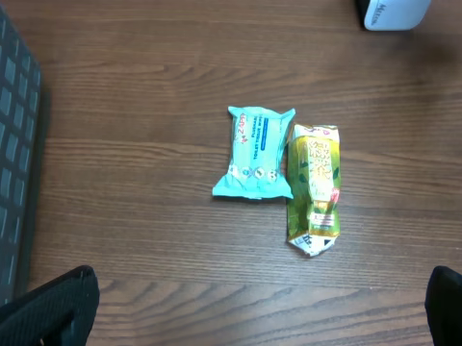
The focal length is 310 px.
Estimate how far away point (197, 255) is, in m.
0.33
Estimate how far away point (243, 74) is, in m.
0.43
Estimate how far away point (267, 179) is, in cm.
34.1
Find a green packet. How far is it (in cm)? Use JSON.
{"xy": [315, 178], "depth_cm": 32.0}
